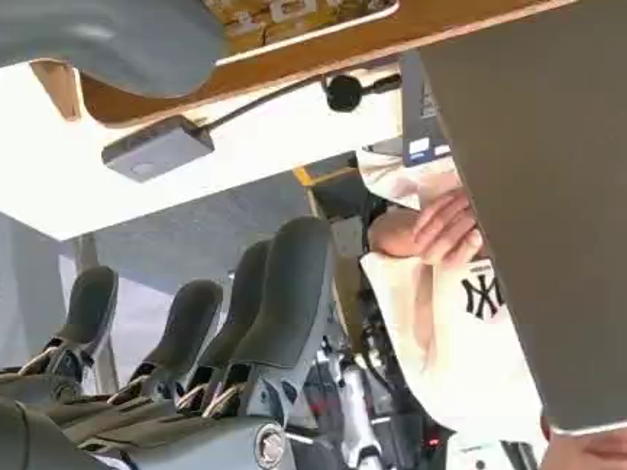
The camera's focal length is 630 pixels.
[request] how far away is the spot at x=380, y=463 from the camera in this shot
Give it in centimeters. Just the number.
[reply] 193.2
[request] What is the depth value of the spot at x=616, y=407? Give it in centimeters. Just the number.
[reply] 24.6
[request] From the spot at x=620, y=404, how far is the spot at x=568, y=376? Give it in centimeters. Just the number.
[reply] 2.0
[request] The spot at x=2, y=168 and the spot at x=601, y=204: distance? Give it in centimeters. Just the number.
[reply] 38.2
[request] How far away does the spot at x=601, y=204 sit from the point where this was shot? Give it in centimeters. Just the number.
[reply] 29.1
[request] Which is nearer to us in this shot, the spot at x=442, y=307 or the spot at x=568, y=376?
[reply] spot at x=568, y=376
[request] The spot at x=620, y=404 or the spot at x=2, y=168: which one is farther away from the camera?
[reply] spot at x=2, y=168
